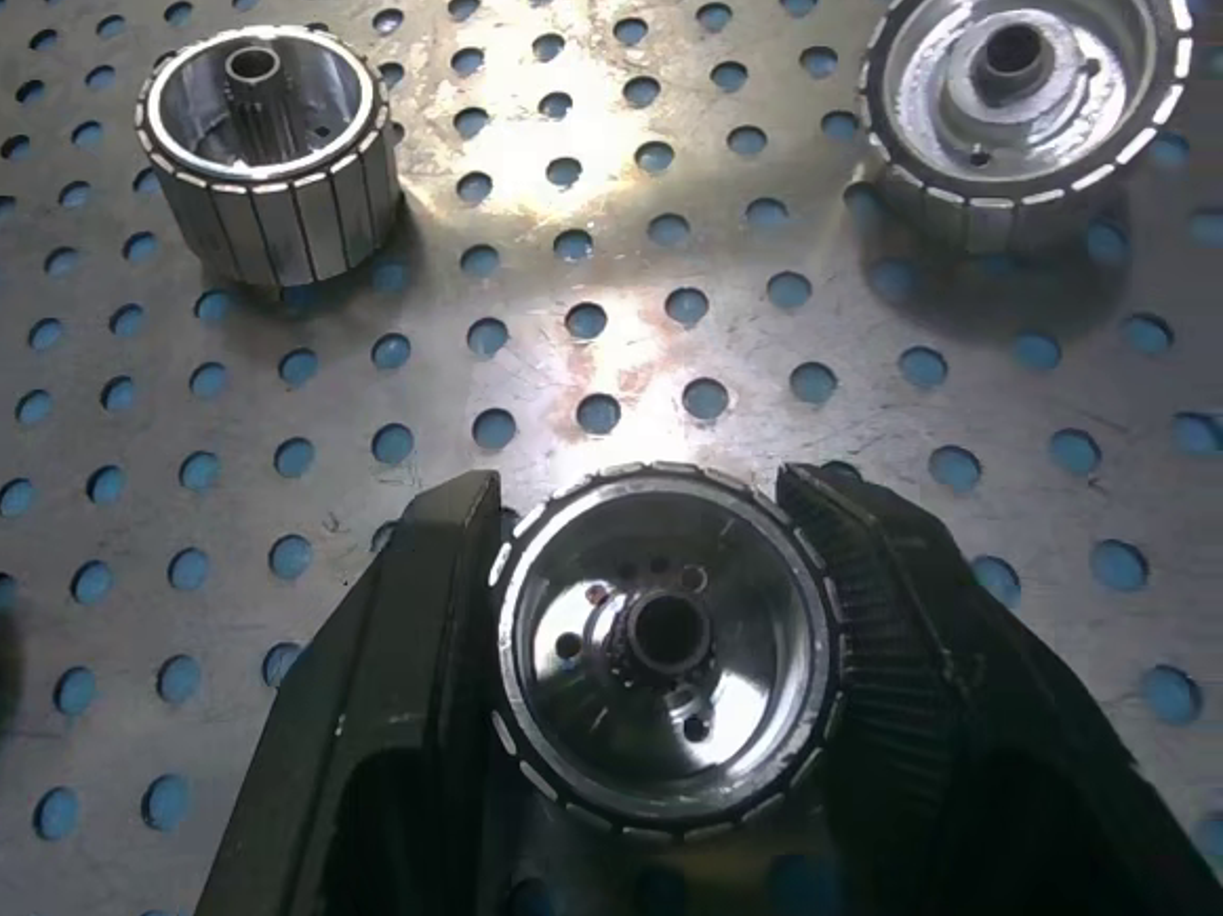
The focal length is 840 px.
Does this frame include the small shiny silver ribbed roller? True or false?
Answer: true
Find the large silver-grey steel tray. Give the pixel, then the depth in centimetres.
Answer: (571, 331), 13 centimeters
